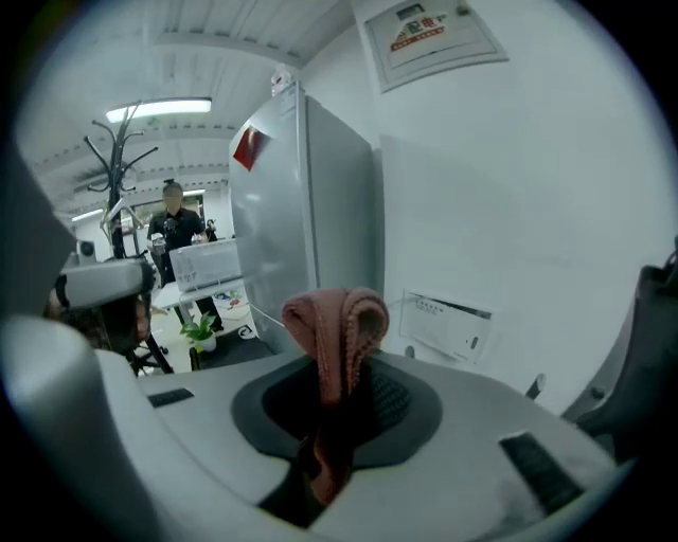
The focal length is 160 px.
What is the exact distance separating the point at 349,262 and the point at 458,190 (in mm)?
459

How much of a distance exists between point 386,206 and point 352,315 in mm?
560

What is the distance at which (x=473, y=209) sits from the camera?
0.359 metres

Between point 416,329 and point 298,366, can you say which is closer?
point 298,366

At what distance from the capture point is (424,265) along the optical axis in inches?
19.92

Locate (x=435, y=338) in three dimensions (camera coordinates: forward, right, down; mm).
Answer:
(499, 347, 259)

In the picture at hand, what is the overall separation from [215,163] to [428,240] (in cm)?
463.2

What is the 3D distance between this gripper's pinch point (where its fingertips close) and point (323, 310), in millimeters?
39

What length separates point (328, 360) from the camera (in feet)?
0.256

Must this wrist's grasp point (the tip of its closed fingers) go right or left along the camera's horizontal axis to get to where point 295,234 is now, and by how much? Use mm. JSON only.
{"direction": "left", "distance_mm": 121}

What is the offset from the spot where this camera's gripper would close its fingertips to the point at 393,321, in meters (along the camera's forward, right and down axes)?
(0.535, 0.234, 0.179)

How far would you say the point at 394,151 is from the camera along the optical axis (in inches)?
18.65

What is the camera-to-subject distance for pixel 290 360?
0.255ft

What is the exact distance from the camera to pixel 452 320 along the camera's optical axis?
17.51 inches

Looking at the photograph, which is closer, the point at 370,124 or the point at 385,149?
the point at 385,149

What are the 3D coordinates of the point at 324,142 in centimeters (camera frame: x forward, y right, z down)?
(43.4, -5.0, -40.3)

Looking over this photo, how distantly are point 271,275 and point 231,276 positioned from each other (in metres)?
0.545

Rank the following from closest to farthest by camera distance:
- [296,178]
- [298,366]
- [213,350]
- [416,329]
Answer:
[298,366] < [296,178] < [416,329] < [213,350]

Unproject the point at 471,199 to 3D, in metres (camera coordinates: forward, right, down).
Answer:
(0.353, 0.372, -0.191)

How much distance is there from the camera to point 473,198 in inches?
13.79

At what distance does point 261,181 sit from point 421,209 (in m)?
0.539

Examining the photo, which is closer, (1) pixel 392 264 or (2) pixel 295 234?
(2) pixel 295 234

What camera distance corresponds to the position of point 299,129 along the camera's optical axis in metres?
0.344

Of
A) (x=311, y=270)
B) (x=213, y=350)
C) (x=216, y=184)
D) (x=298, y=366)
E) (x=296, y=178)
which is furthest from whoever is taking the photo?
(x=216, y=184)

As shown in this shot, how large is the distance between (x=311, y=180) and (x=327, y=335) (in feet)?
1.457

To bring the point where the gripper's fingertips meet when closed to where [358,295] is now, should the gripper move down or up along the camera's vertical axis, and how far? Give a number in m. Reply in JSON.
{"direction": "up", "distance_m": 0.037}

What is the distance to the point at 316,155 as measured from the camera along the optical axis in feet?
1.357
